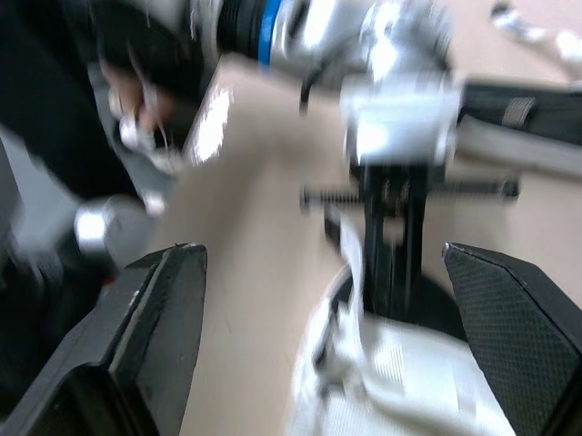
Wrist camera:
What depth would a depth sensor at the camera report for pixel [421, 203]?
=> That's 7.6 inches.
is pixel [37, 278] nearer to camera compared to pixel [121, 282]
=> No
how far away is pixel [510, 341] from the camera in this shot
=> That's 2.9 inches.
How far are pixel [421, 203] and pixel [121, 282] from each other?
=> I'd say 6.5 inches.
